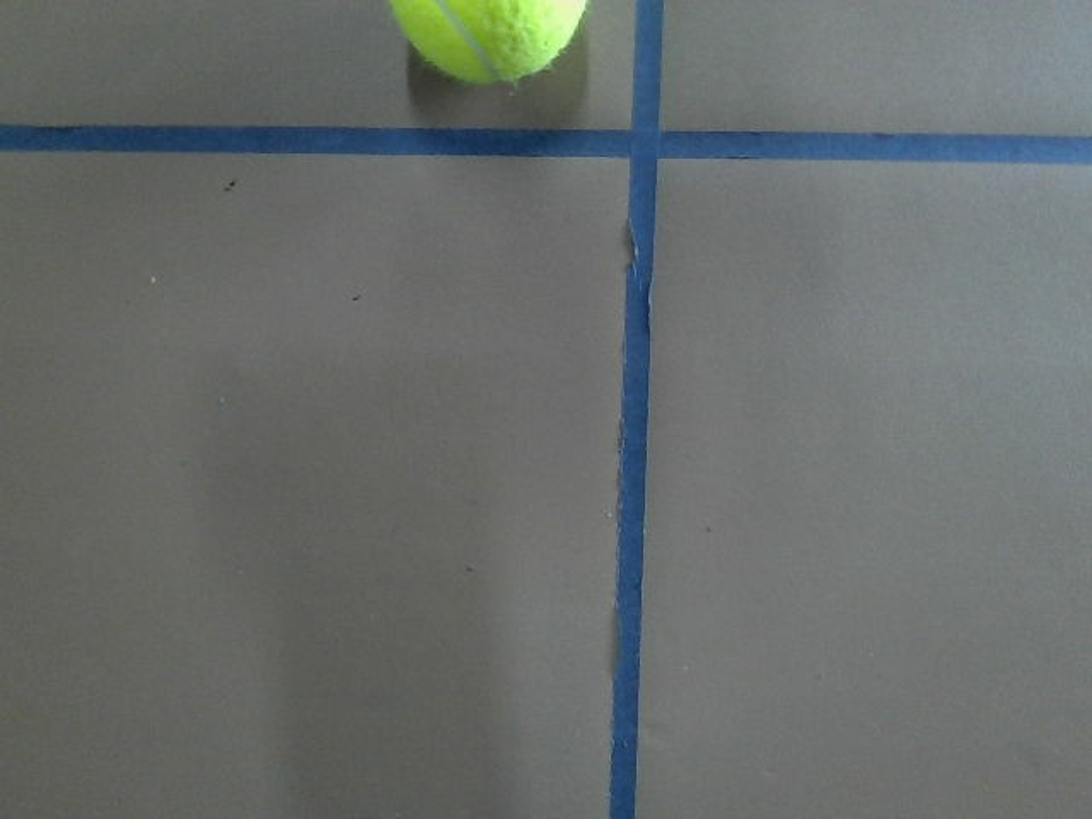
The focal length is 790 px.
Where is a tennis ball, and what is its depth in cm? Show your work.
Position in the image: (483, 41)
Edges: (412, 41), (567, 41)
Size in the image = 567 − 412 = 155 px
Real size ≈ 5.2 cm
Distance = focal length × real size ÷ size in the image = 790 × 5.2 ÷ 155 = 26.5 cm
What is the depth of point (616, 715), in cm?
31.5
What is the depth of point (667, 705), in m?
0.314
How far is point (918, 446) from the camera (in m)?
0.303
